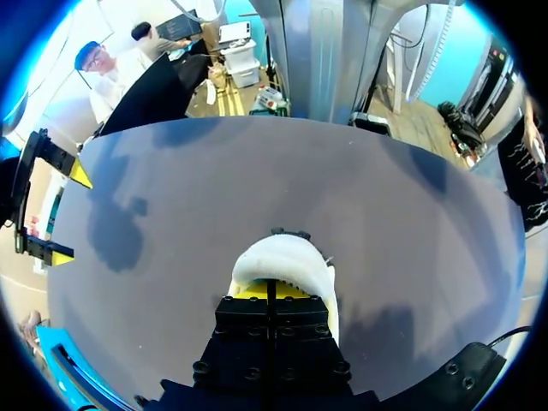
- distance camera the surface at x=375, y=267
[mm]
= 172
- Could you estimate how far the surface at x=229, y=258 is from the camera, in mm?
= 195
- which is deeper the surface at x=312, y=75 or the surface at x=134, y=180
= surface at x=312, y=75
